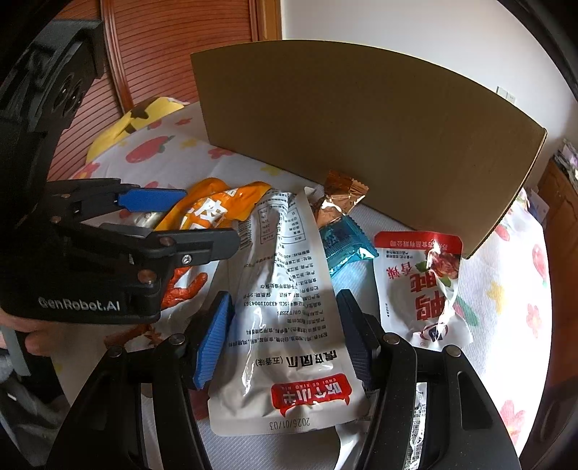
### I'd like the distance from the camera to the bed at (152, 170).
21.7 centimetres

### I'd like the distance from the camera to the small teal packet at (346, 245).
12.5 centimetres

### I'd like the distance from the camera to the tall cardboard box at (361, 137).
12.7 centimetres

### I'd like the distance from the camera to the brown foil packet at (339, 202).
14.4 centimetres

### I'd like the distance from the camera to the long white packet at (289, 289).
10.6 centimetres

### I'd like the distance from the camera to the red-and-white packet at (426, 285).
10.5 centimetres

